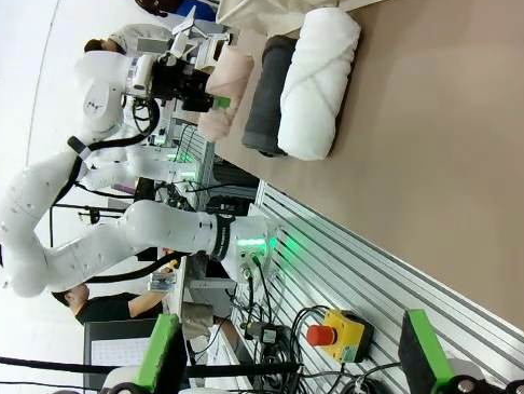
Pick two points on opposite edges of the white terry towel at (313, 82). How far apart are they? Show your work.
Actual span: about 8.3 cm
Edges: (287, 76), (344, 90)
Apparent span = sqrt((344 - 287)^2 + (90 - 76)^2) = 59 px
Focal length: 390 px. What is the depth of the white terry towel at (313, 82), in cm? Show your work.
Depth = focal length * actual span / apparent span = 390 * 8.3 / 59 = 54.9 cm
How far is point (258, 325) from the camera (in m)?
1.011
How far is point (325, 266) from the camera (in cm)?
82.8
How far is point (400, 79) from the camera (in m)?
0.439
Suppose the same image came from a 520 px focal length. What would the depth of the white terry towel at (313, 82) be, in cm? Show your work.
Depth = focal length * actual span / apparent span = 520 * 8.3 / 59 = 73.2 cm
